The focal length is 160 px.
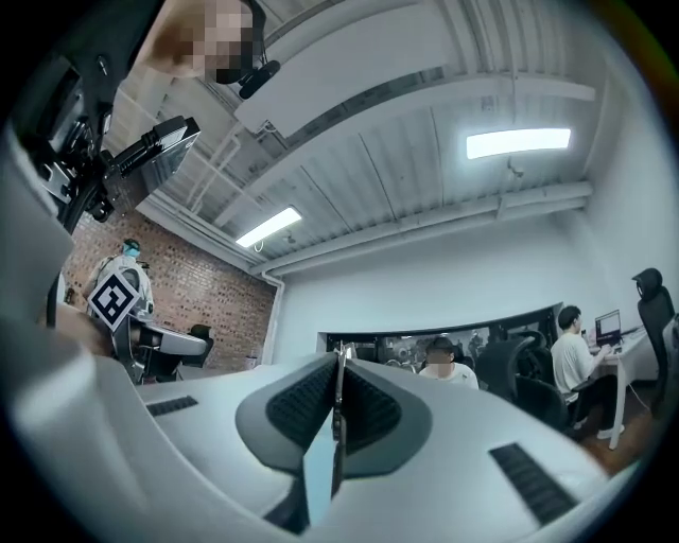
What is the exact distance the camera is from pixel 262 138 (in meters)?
1.237

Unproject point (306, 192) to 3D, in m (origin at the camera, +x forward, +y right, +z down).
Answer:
(1.875, -0.431, -0.962)

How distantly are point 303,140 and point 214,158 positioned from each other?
90.8 centimetres

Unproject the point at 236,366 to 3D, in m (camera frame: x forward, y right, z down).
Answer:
(2.154, -1.738, 1.622)

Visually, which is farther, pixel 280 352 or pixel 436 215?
pixel 280 352

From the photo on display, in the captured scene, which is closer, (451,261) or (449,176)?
(449,176)

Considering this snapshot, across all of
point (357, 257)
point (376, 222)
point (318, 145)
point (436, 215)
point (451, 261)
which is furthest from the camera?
point (357, 257)

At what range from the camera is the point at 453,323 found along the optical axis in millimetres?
1610

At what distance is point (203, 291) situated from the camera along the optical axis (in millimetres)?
2019

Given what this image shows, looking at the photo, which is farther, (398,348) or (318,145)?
(398,348)

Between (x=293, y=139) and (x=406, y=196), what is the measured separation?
1469 millimetres

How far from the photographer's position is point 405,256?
2261mm

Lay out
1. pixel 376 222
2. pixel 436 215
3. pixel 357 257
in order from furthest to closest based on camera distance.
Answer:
pixel 357 257 → pixel 376 222 → pixel 436 215

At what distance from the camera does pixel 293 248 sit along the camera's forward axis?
9.782 feet

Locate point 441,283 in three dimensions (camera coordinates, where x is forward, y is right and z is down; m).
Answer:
(1.854, 1.299, 0.186)

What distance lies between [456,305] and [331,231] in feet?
6.764

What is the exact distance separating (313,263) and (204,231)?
171.9cm

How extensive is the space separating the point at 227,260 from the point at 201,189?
4.064ft

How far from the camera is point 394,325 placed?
6.439 feet

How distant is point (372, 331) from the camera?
206.3 centimetres

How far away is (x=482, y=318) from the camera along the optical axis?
1452 millimetres

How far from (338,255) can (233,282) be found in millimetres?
1919

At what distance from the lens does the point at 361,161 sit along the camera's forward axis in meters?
1.514
